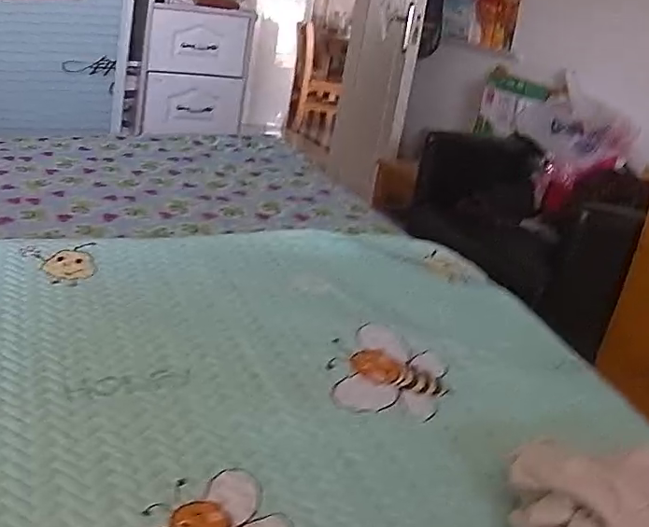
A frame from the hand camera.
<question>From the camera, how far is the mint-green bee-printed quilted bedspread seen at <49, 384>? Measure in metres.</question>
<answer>Around 0.594 metres</answer>
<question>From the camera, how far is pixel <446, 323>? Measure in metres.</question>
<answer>Around 0.886 metres</answer>
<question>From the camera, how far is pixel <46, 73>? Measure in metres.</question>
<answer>Around 2.185 metres</answer>
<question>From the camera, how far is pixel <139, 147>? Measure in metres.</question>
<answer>Around 1.510 metres</answer>
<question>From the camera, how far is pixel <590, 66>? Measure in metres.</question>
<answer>Around 2.129 metres</answer>
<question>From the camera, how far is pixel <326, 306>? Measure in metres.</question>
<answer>Around 0.861 metres</answer>
